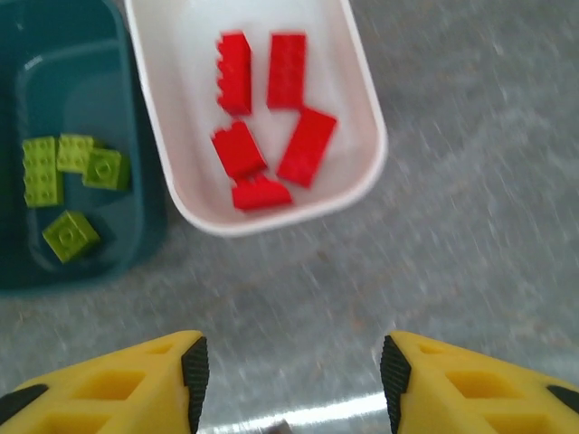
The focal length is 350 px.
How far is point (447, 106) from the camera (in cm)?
30.5
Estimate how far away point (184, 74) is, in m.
0.327
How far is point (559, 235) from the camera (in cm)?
28.8
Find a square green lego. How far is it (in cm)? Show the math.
Pixel: (107, 169)
Edges: (105, 188), (109, 150)
Span in the image = √((109 - 105)² + (188 - 150)²) = 38 px
Physical span ≈ 3.4 cm
Depth = focal length × physical span / span in the image = 350 × 3.4 / 38 = 31.3 cm
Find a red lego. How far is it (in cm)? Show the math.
Pixel: (302, 158)
Edges: (292, 182), (321, 113)
Span in the image = √((321 - 292)² + (182 - 113)²) = 75 px
Physical span ≈ 6.3 cm
Depth = focal length × physical span / span in the image = 350 × 6.3 / 75 = 29.4 cm
